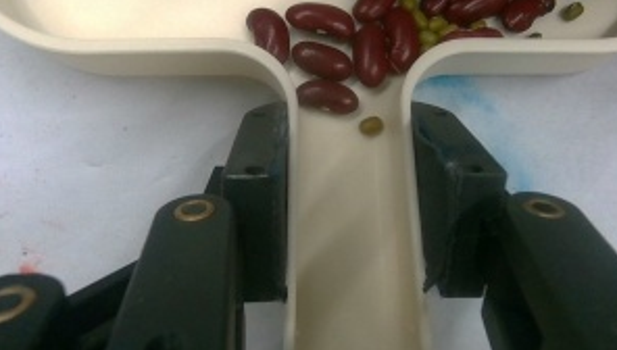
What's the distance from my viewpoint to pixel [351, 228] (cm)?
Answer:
9.5 centimetres
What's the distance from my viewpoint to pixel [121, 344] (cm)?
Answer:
3.7 centimetres
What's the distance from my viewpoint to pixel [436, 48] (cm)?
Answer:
8.8 centimetres
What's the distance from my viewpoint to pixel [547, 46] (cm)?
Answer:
8.6 centimetres
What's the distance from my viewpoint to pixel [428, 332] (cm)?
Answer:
8.0 centimetres
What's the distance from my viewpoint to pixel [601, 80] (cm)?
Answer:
11.5 centimetres
